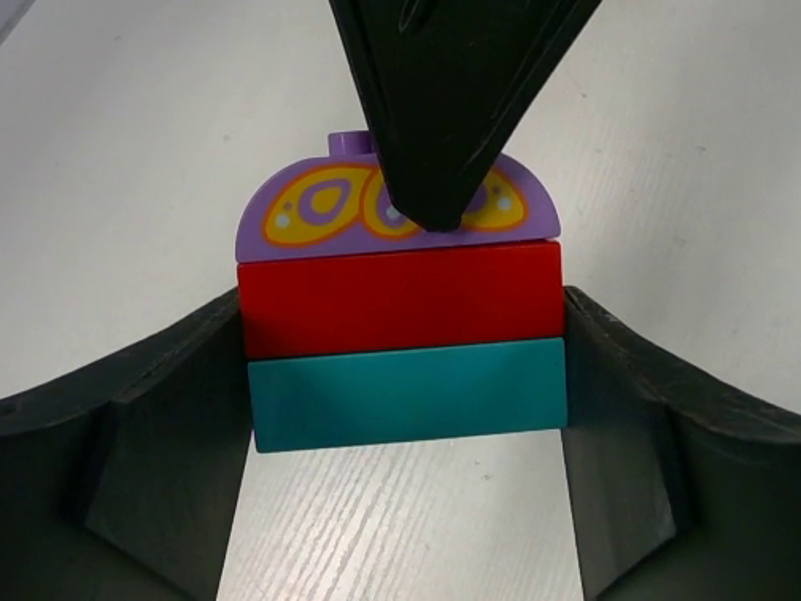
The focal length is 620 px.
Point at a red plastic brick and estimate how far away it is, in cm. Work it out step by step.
Pixel: (469, 294)
Edges: (241, 312), (562, 288)
Apparent span = sqrt((562 - 241)^2 + (312 - 288)^2) = 322 px
Real span: about 6.2 cm
Distance = focal length * real span / apparent span = 620 * 6.2 / 322 = 11.9 cm
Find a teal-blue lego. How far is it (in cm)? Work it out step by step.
Pixel: (504, 387)
Edges: (253, 407), (565, 382)
Apparent span = sqrt((565 - 253)^2 + (407 - 382)^2) = 313 px
Real span: about 6.2 cm
Distance = focal length * real span / apparent span = 620 * 6.2 / 313 = 12.3 cm
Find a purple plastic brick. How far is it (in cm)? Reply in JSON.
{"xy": [352, 148], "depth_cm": 13.2}
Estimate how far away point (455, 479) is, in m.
0.28
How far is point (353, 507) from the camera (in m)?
0.28
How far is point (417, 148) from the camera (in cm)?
10.8
